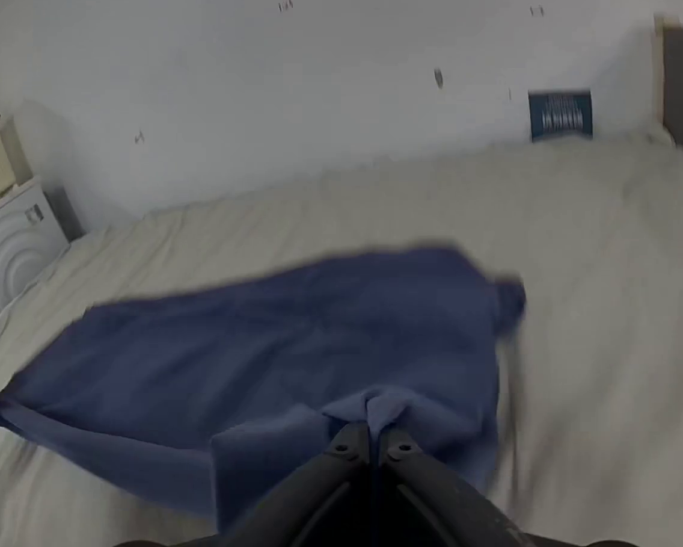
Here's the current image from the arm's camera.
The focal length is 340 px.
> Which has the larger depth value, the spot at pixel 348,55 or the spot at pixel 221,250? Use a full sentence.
Looking at the spot at pixel 348,55 and the spot at pixel 221,250, the one further back is the spot at pixel 348,55.
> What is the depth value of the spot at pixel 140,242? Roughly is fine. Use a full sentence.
The distance from the camera to the spot at pixel 140,242 is 79 centimetres.
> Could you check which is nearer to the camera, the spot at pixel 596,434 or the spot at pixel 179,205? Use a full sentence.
Of the two, the spot at pixel 596,434 and the spot at pixel 179,205, the one nearest the camera is the spot at pixel 596,434.
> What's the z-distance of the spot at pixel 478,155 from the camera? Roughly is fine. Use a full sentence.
The spot at pixel 478,155 appears at a camera distance of 68 centimetres.
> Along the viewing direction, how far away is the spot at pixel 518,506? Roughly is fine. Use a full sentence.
From the lens, the spot at pixel 518,506 is about 15 centimetres away.
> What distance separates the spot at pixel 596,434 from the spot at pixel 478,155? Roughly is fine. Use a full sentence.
A string stretched from the spot at pixel 596,434 to the spot at pixel 478,155 would measure 65 centimetres.
